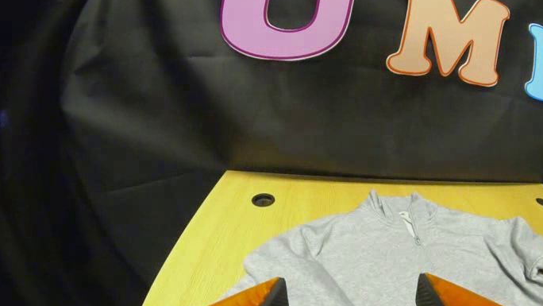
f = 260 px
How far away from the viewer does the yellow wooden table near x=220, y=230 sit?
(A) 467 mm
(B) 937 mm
(A)
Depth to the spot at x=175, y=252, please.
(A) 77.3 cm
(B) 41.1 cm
(B)
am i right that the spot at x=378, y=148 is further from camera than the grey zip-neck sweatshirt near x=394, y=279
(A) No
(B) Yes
(B)
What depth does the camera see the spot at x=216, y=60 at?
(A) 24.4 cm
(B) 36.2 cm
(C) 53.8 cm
(C)
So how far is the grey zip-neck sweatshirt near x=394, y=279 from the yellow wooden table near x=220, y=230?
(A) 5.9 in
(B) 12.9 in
(B)
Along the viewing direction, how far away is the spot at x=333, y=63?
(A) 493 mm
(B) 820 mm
(A)
